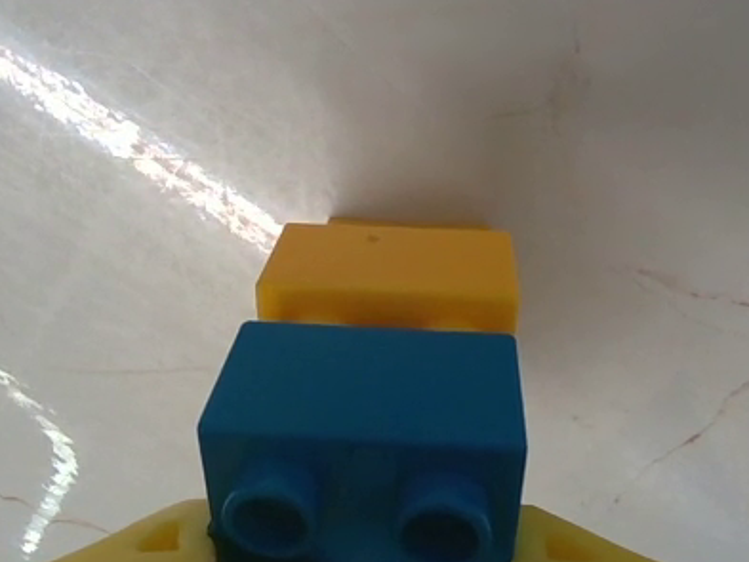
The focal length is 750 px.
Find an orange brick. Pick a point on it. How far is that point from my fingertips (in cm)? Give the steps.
Where the fingertips would meet: at (365, 545), depth ≈ 9.4 cm
Orange brick: at (395, 277), depth ≈ 9.8 cm
Forward = object depth - fingertip depth = 9.8 - 9.4 = 0.4 cm
Right of the fingertips ≈ 0.4 cm
Down from the fingertips ≈ -3.4 cm
Straight-line distance = √(forward² + right² + down²) = √(0.4² + 0.4² + (-3.4)²) = 3.4 cm
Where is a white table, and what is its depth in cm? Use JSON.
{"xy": [37, 12], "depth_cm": 13.4}
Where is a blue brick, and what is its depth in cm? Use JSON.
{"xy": [368, 402], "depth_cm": 7.5}
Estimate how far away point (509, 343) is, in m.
0.084
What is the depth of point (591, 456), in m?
0.168
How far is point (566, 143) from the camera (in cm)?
13.5
